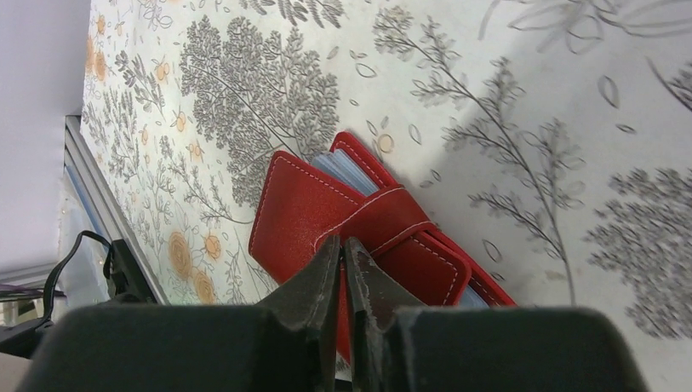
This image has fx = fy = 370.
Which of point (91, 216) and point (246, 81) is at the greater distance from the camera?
Point (91, 216) lies farther out.

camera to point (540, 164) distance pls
104 millimetres.

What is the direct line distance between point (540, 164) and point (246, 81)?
139 millimetres

